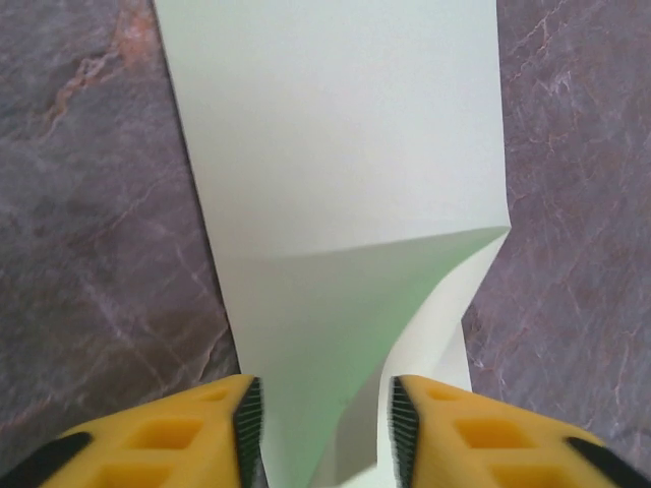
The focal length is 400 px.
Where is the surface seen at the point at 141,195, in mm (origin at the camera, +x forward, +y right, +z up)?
(96, -43, 12)

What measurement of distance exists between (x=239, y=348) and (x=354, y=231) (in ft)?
0.169

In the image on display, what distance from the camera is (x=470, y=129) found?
0.166 m

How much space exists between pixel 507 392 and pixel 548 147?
0.123m

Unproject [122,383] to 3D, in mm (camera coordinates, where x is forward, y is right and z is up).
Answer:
(94, -47, -33)

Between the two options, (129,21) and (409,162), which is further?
(409,162)

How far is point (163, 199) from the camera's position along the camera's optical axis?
99 mm

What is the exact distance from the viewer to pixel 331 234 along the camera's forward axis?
0.126 metres

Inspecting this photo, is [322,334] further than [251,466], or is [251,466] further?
[322,334]

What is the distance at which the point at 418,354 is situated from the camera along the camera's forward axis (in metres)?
0.149

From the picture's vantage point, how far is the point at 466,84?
16.5 cm

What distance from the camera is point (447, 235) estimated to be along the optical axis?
158mm

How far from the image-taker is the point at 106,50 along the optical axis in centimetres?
9.2

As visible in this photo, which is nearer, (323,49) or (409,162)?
(323,49)

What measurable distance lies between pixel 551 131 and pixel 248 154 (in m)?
0.171

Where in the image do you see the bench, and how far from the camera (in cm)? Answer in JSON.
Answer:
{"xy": [93, 255], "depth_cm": 9.0}

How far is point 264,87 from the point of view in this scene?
0.114m

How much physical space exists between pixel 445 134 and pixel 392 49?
0.039 m

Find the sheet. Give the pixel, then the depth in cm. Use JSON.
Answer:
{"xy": [336, 153], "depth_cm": 12.7}
